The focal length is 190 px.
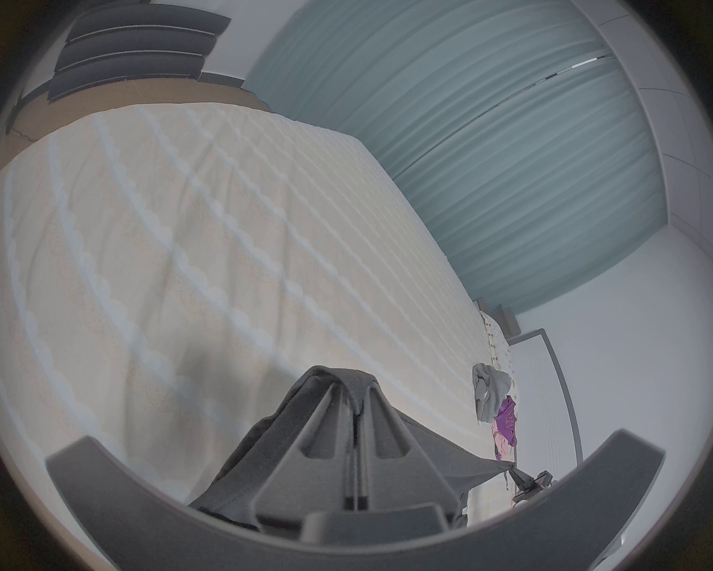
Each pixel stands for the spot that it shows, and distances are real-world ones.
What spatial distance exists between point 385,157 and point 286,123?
1.016 m

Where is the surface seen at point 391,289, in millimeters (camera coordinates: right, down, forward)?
(76, 7, 412)

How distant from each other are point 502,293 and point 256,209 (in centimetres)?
195.3

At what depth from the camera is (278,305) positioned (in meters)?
0.203

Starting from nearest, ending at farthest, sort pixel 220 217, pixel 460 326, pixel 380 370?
pixel 220 217
pixel 380 370
pixel 460 326

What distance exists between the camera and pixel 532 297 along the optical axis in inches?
55.36

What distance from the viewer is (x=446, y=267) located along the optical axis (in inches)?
39.49

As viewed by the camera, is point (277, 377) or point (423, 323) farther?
point (423, 323)

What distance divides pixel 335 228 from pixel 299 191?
0.313ft

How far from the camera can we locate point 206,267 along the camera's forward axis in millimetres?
159

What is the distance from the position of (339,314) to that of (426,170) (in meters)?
1.352

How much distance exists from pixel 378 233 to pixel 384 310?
0.229 m

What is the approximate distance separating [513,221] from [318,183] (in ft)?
4.880

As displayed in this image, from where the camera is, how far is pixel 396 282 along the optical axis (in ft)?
1.454

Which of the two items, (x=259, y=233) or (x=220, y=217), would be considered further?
(x=259, y=233)

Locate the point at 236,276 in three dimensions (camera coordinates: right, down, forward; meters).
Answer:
(-0.124, -0.010, 0.181)

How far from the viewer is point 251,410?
0.137 m

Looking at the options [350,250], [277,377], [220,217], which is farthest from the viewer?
[350,250]

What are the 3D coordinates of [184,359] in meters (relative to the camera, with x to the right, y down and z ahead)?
(-0.137, 0.059, 0.116)

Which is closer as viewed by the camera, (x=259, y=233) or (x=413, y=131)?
(x=259, y=233)

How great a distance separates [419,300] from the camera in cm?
50.2

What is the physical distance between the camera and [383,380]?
0.276m

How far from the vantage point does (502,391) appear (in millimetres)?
531
